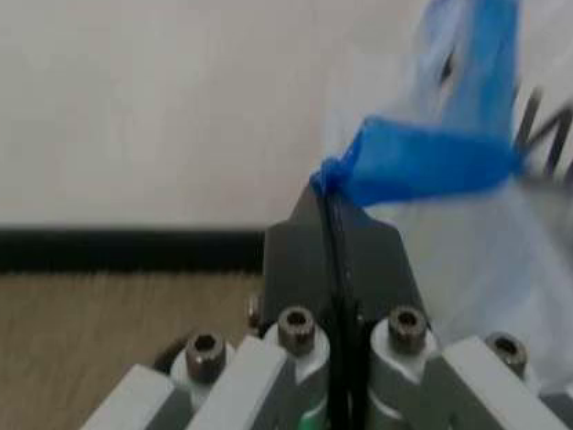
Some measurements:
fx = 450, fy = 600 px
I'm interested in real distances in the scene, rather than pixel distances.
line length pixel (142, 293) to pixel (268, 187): 170 mm.
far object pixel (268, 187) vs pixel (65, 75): Pixel (268, 187).
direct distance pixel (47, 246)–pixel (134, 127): 156 mm.
